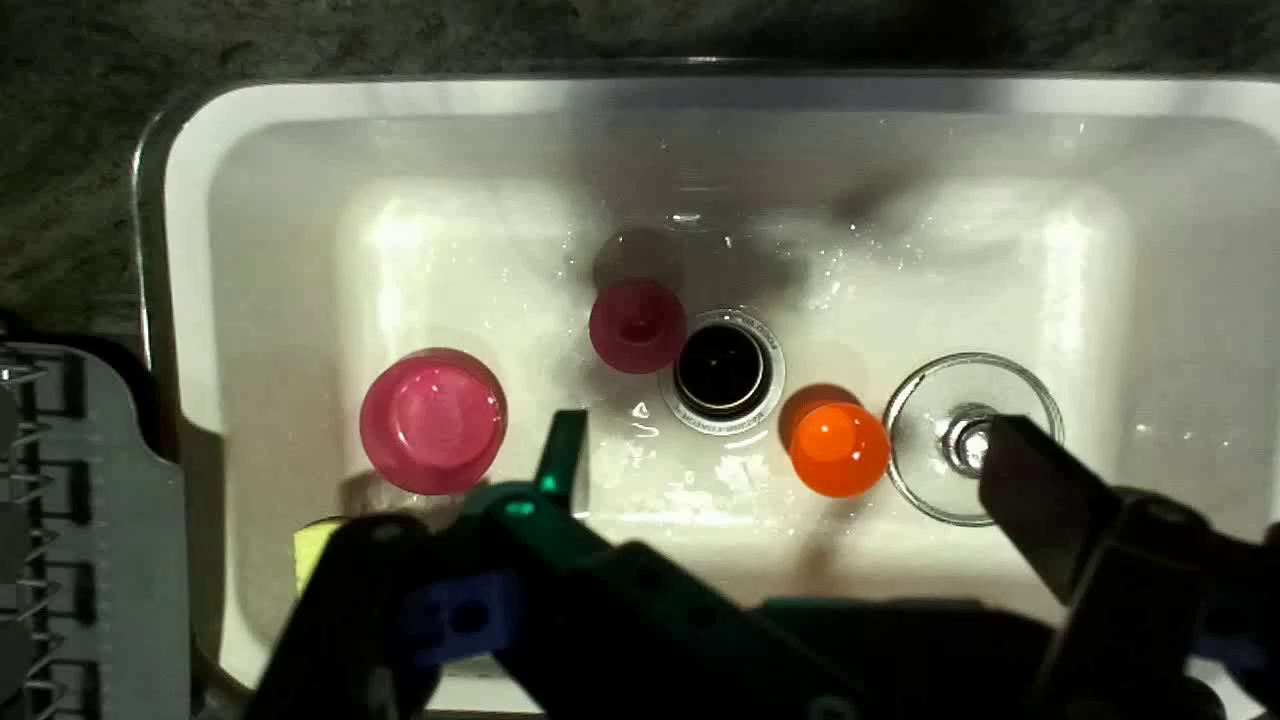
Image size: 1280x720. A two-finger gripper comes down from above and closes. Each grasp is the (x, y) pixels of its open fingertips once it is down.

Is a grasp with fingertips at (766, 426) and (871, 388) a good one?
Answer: No

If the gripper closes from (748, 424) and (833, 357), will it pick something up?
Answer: No

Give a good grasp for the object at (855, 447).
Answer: [[788, 477], [878, 410]]

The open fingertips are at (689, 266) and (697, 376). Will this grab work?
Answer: No

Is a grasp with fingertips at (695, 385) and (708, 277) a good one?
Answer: No

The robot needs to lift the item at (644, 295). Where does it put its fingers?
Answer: [[599, 286], [679, 364]]

